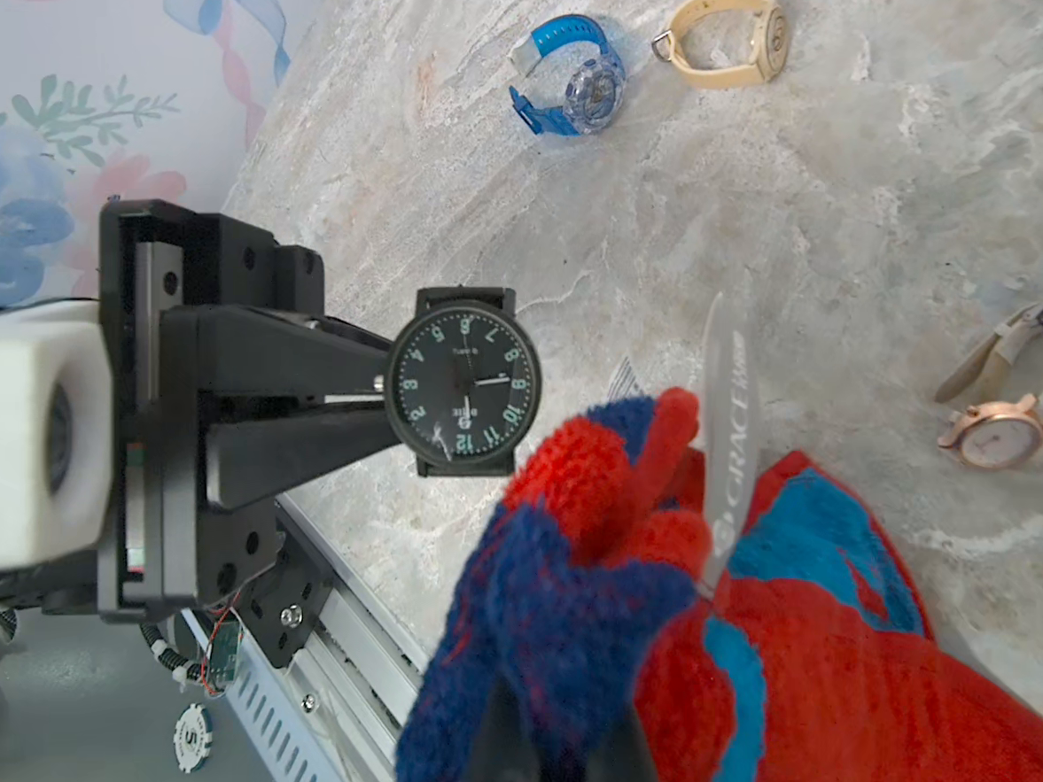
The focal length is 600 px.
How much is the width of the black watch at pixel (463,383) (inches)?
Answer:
1.5 inches
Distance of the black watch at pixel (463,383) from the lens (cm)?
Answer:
Roughly 15.0 centimeters from the viewpoint.
